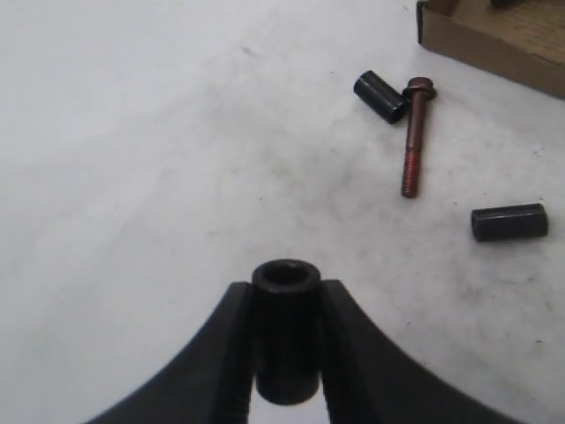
In terms of distance from the camera, by what margin does the surface at (145, 23) exceed the surface at (516, 394) (inches)?

5.9 inches

Looking at this photo, is the surface at (42, 133) or the surface at (373, 280) farther from where the picture was taken?

the surface at (42, 133)

Estimate, in the real 3D scene, the distance from the surface at (516, 394) to the surface at (145, 23). Measure in inches.

14.5 inches

Is the distance from the camera to the surface at (276, 344) greater than the distance to the surface at (493, 375)?

no

